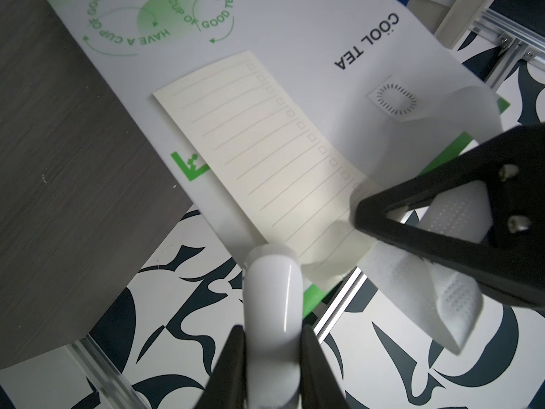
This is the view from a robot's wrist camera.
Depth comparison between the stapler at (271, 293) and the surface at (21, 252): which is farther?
the surface at (21, 252)
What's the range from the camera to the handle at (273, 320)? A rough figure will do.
87 millimeters
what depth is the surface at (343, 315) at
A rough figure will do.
514 millimeters
